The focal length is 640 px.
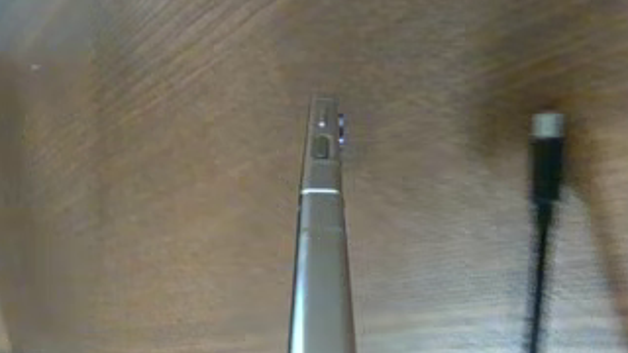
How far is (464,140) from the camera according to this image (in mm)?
206

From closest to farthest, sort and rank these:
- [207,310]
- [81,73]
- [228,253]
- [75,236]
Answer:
[228,253], [207,310], [81,73], [75,236]

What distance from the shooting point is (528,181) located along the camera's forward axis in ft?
0.622

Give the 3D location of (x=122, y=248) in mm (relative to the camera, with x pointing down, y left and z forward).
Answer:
(51, 135, 453)

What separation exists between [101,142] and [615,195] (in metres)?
0.363

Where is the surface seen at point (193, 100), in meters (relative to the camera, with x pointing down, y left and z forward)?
(-0.039, 0.063, 0.338)

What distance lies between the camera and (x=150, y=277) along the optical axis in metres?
0.424

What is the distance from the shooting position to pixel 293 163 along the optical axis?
0.279 meters

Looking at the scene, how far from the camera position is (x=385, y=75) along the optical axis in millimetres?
229

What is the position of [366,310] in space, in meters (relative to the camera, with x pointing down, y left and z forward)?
(0.055, -0.021, 0.258)

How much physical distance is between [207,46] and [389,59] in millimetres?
124

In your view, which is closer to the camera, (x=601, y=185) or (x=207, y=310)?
(x=601, y=185)

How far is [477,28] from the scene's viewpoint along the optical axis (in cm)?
19.5

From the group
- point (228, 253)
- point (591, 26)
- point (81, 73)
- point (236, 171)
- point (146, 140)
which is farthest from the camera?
point (81, 73)

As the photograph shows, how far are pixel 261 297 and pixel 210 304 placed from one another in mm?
56

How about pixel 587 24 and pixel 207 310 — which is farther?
pixel 207 310

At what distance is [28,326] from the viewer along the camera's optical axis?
71.8cm

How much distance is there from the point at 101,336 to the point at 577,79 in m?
0.462

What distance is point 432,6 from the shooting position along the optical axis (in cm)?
20.7

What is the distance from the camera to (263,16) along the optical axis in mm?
278

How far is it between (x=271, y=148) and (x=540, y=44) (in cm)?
14.1
